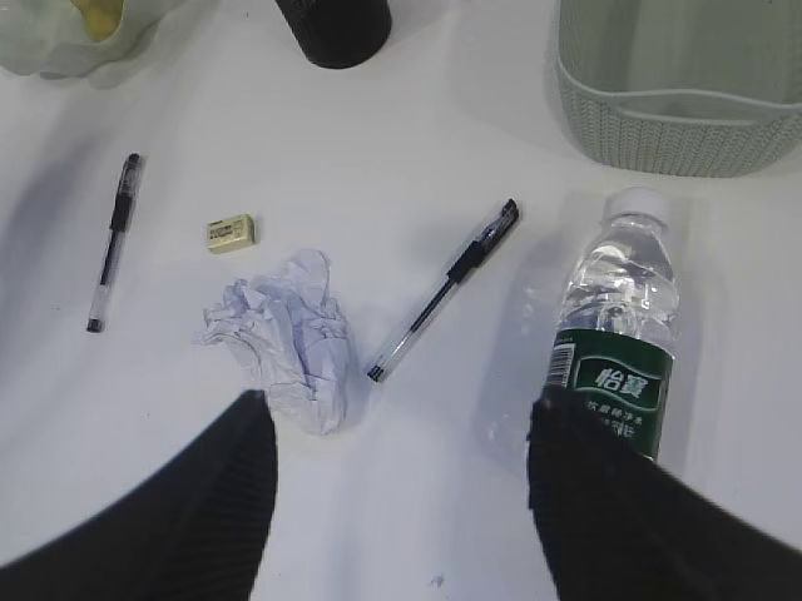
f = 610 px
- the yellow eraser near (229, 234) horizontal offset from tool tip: 11.7 cm left.
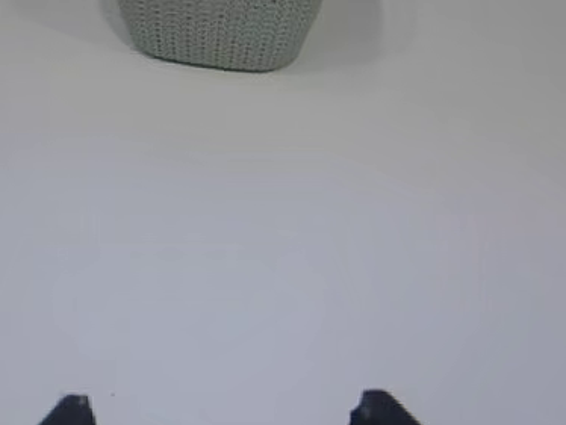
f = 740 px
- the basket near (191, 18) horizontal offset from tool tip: 1.1 cm left.
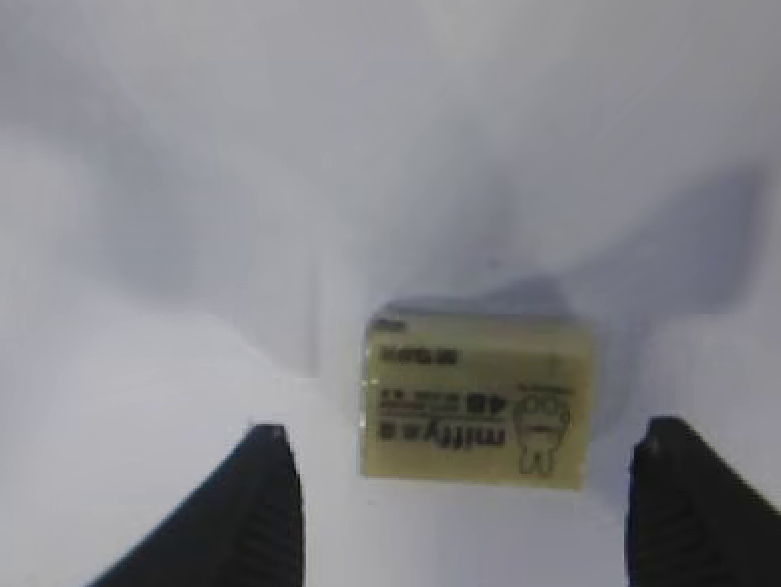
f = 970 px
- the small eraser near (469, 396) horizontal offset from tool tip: 0.2 cm right.
